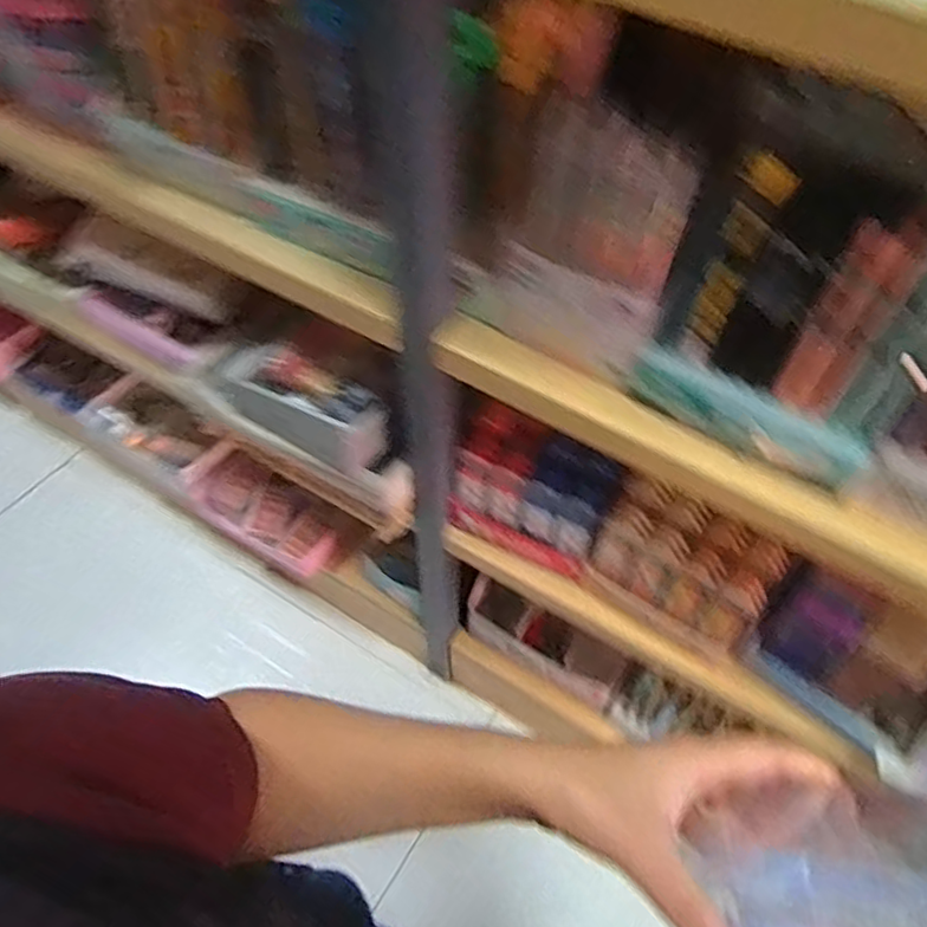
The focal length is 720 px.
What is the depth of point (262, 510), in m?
0.918
